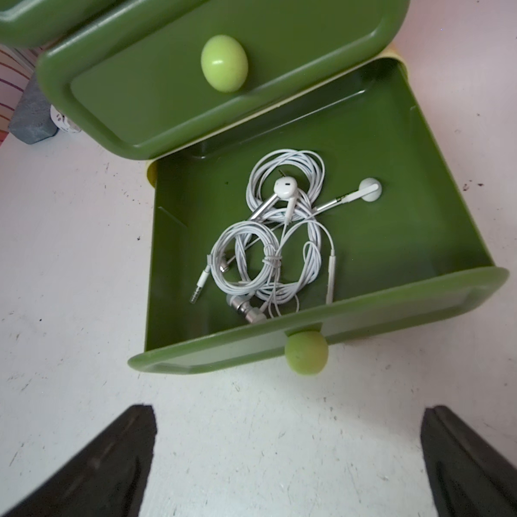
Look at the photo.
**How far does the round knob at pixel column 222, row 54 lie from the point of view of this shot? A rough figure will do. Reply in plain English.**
Judging by eye, the round knob at pixel column 222, row 54 is 15 centimetres from the camera.

